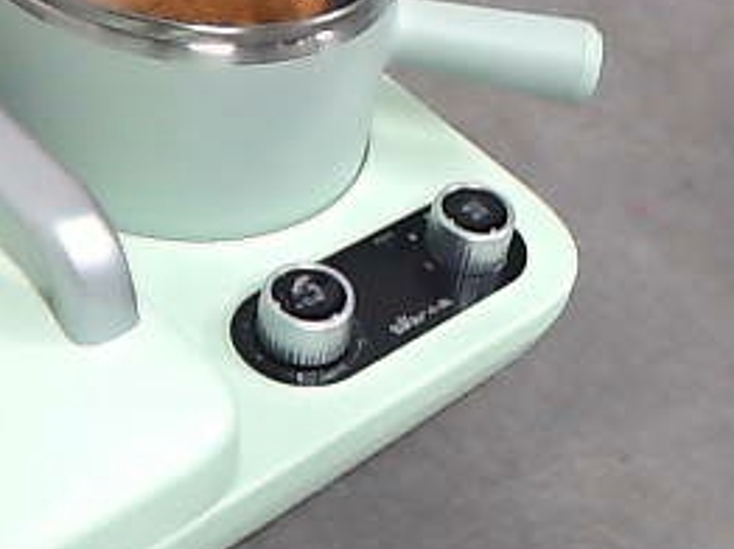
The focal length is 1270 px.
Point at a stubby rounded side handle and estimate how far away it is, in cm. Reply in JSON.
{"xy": [522, 51], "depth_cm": 49.0}
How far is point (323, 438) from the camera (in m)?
0.428
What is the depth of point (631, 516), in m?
0.509
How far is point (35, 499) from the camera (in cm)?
35.3
